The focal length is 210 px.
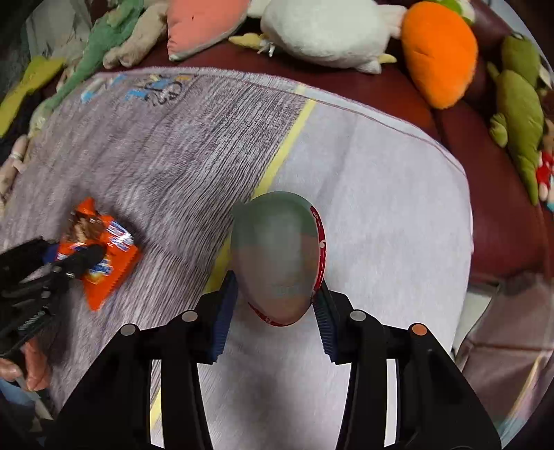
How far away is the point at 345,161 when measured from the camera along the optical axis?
7.89 inches

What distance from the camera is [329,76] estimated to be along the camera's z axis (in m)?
0.32

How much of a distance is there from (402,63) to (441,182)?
1.533 feet

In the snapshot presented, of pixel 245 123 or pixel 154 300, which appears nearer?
pixel 154 300

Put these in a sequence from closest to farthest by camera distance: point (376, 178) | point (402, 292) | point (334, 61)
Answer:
point (402, 292)
point (376, 178)
point (334, 61)

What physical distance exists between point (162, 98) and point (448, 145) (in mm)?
557

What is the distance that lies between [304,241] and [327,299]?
0.101 ft

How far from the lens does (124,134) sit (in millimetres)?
227

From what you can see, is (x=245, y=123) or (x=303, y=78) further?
(x=303, y=78)

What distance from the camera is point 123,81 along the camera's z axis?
0.27 metres

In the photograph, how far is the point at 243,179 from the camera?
0.648 ft

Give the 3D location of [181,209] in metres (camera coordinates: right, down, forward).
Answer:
(-0.087, -0.012, 0.187)

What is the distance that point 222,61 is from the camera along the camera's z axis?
0.36 metres

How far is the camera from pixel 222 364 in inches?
5.66

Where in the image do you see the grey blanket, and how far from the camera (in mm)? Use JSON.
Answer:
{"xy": [381, 207], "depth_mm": 185}

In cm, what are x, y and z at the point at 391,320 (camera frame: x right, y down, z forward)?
(10.3, 8.5, 15.2)

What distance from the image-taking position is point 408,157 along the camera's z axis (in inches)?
7.88

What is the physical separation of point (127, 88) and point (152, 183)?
24.8 cm
